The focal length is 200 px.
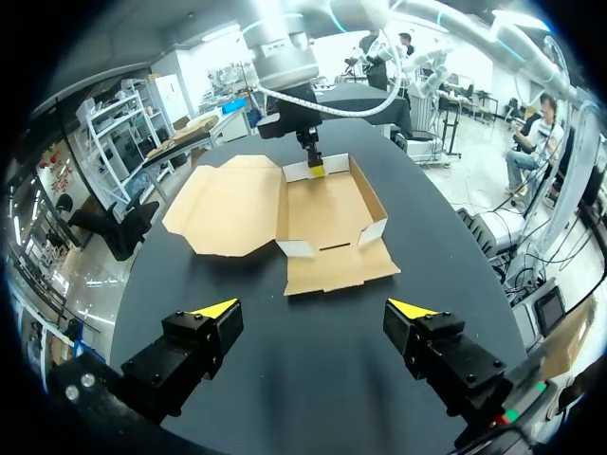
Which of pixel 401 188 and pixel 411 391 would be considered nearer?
pixel 411 391

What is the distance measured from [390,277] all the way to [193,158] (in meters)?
2.163

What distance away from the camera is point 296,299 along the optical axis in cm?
24.5

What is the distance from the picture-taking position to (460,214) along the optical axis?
1128 mm

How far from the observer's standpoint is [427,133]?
1484mm

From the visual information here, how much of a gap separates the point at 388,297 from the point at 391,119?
4.210ft

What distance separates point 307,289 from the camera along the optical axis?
24.1cm

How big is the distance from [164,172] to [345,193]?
3332mm

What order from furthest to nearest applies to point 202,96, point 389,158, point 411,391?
point 202,96, point 389,158, point 411,391

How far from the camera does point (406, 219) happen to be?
0.304 m

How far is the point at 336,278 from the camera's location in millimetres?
248

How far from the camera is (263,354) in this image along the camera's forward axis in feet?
0.655

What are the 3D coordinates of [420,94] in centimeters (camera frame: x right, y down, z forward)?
(100.1, -129.7, 129.8)

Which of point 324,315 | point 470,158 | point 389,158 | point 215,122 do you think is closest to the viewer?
point 324,315

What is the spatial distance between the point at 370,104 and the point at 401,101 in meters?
0.222

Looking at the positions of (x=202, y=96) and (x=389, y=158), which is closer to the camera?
(x=389, y=158)

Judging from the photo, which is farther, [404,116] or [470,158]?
[470,158]

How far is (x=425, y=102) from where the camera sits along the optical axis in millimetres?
1359

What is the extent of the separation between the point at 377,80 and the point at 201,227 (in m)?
3.048

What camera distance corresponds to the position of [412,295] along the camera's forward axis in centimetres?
22.0

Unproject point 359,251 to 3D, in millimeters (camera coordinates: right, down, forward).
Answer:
(67, 24, 275)

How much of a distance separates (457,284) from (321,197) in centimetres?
27.7

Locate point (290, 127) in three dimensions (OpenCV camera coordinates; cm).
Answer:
(-3.5, -17.4, 29.0)
